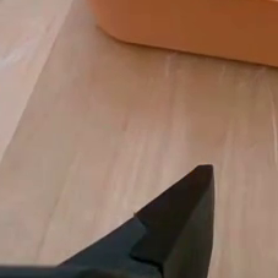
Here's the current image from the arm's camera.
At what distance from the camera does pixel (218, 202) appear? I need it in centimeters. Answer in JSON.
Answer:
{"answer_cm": 17.6}
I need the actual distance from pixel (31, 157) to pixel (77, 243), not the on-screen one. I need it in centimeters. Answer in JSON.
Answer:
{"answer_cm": 4.3}
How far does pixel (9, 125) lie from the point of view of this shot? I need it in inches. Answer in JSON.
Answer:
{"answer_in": 7.6}
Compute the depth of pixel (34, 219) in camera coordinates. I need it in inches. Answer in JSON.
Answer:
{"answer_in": 6.9}
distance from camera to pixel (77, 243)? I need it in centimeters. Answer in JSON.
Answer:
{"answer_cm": 17.2}
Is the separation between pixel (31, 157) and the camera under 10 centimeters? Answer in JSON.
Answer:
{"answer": false}
